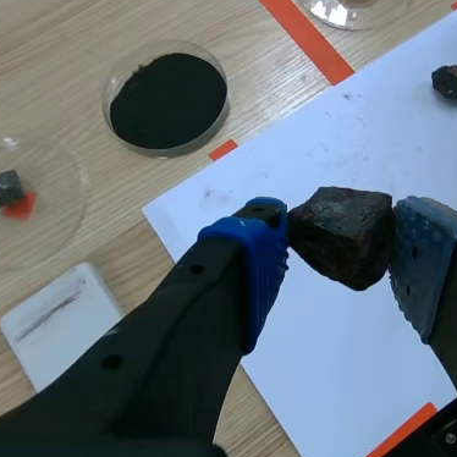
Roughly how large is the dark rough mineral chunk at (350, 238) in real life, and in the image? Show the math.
Physical size: about 3.1 cm
Edge pixels: (289, 231), (392, 244)
Apparent size = sqrt((392 - 289)^2 + (244 - 231)^2) = 104 px
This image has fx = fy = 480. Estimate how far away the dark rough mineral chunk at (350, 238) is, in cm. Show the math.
Distance = focal length * physical size / apparent size = 480 * 3.1 / 104 = 14.3 cm
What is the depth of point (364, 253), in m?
0.134
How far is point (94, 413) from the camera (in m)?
0.068
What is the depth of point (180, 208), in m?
0.317
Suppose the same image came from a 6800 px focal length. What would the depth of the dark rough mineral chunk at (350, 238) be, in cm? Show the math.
Distance = focal length * physical size / apparent size = 6800 * 3.1 / 104 = 202.7 cm
